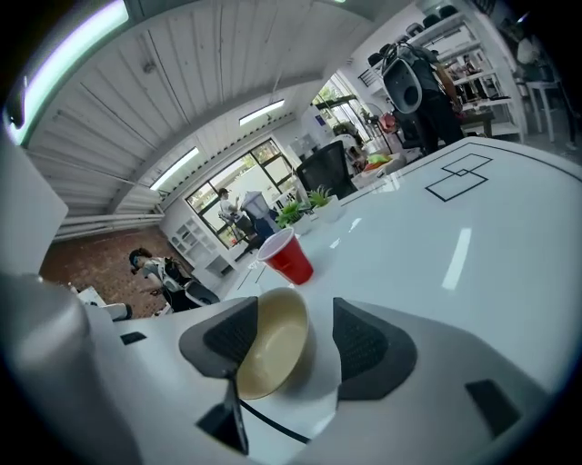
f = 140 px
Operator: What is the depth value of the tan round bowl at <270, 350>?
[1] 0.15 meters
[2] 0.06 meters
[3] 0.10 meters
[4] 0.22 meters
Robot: 1
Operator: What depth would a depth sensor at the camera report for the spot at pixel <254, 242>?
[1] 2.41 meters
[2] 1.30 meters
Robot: 1
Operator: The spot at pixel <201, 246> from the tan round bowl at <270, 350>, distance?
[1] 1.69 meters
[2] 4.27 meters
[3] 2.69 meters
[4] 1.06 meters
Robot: 2
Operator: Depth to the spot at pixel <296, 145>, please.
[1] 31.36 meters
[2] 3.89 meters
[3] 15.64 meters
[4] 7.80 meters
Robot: 2
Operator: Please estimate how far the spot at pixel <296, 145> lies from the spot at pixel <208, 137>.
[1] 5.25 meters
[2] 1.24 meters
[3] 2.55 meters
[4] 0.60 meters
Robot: 3
